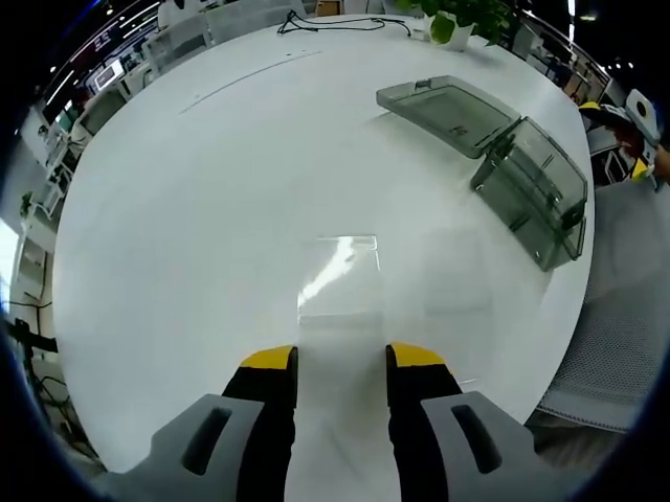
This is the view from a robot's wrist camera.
From where the picture was taken, the table at [210, 188] is about 6.6 inches away.
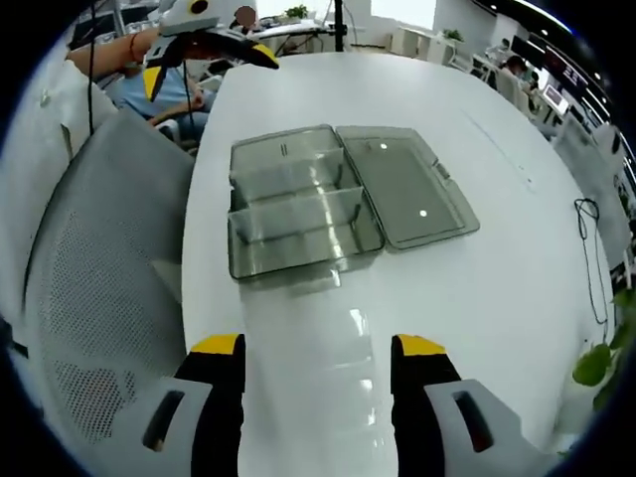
From where the picture was taken, the point at [299, 63] is about 18.2 inches away.
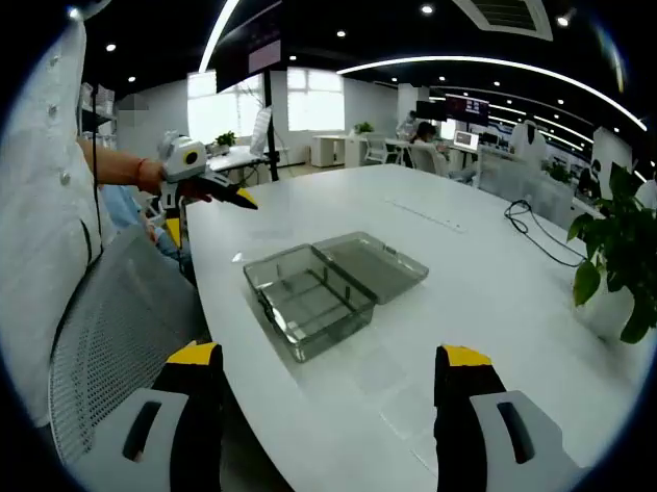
From where the picture was taken, the box at [318, 288] is about 13.0 inches away.
